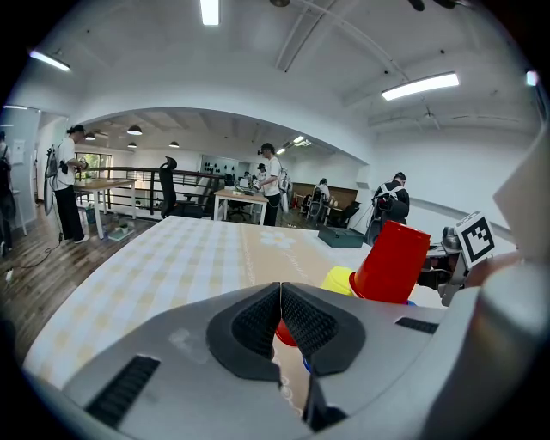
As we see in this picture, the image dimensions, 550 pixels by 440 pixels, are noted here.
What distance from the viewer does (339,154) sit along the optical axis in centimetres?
379.7

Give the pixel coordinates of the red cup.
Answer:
[392, 262]

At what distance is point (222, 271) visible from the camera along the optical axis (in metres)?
0.306

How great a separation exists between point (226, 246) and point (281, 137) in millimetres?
5017

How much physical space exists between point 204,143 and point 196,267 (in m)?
5.444

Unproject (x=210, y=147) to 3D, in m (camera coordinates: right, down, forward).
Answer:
(-2.570, -2.708, 4.160)

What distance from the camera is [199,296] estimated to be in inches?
8.45

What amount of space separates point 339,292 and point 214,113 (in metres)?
2.807

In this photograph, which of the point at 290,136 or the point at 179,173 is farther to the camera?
the point at 290,136

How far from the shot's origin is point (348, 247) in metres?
0.643

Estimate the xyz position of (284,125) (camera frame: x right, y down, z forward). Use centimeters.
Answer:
(11.9, -170.3, 205.0)

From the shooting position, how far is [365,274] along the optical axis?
0.335 feet

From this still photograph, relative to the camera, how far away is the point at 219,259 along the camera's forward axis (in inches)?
13.92

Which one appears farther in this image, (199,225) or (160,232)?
(199,225)

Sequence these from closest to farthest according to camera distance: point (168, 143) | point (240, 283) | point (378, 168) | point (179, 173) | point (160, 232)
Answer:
point (240, 283) < point (160, 232) < point (179, 173) < point (378, 168) < point (168, 143)

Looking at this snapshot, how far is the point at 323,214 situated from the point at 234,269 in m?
3.580

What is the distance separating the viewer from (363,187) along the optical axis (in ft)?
9.702

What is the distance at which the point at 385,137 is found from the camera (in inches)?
91.13
